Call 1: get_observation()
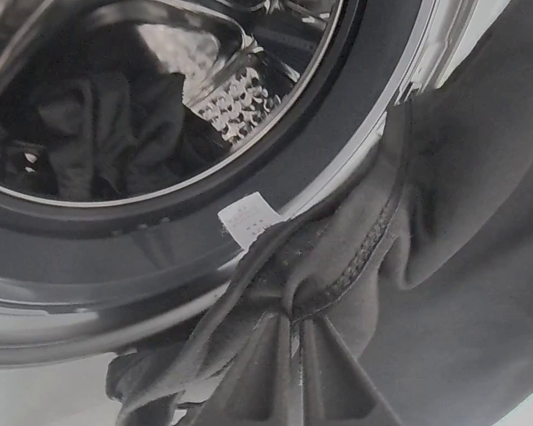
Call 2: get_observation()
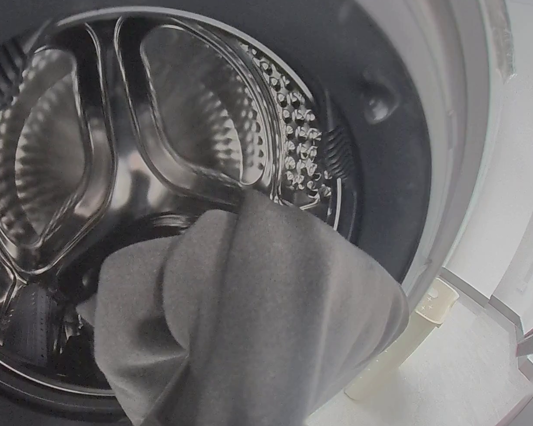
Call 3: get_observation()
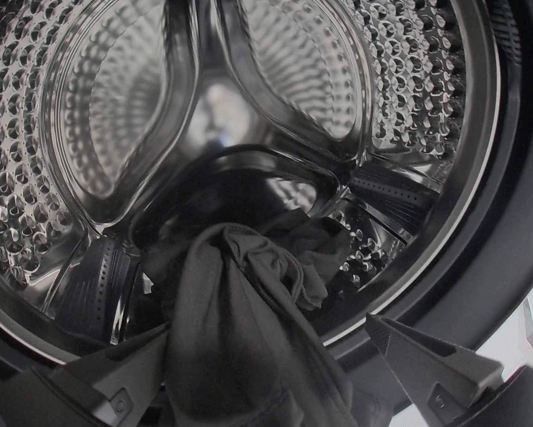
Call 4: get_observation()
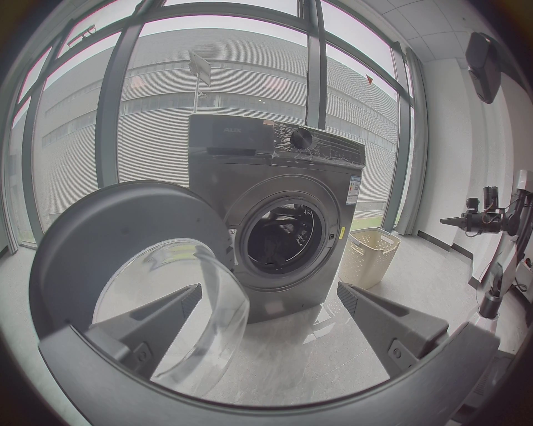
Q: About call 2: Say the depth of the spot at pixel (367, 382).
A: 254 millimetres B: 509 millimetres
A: B
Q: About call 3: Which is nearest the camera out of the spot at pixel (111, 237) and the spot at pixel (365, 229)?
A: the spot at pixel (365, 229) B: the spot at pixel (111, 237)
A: B
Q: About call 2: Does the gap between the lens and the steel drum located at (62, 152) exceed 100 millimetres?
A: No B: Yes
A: B
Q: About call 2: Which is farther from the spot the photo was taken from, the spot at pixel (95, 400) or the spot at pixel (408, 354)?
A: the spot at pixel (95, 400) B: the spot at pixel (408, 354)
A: B
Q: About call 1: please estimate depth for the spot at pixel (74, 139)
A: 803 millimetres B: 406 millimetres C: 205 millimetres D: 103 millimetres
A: C
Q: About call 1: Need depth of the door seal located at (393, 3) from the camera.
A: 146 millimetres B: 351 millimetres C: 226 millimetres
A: A
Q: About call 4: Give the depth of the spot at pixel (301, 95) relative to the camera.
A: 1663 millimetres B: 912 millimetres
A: B
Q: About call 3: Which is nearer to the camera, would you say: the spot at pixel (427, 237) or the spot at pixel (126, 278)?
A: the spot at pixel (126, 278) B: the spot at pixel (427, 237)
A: B
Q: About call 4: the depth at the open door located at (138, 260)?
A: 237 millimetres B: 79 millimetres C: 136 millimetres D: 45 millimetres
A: C
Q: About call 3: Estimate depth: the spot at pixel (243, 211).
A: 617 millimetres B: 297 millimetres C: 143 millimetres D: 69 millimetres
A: B
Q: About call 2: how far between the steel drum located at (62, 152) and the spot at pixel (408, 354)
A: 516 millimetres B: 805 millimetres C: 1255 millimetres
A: B
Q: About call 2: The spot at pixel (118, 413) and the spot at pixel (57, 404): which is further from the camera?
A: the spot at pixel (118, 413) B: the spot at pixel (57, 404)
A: A
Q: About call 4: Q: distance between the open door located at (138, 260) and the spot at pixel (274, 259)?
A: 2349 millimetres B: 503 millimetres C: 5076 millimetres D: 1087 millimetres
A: B
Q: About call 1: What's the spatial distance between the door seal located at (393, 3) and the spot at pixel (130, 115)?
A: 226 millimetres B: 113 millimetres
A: A
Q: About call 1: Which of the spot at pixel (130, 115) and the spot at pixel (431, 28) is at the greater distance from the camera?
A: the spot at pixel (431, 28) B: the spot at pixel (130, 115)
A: B
